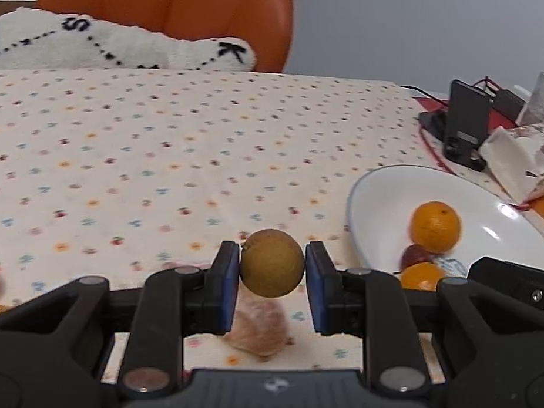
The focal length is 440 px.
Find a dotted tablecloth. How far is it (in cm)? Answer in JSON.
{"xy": [103, 167], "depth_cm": 32.7}
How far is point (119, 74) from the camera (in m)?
0.466
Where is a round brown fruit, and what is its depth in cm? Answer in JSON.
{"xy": [272, 261], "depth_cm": 14.3}
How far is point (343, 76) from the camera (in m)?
1.542
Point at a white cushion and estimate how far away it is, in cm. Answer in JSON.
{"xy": [115, 44], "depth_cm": 68.9}
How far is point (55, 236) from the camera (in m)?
0.254
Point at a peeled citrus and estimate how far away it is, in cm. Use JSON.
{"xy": [259, 329], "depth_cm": 22.9}
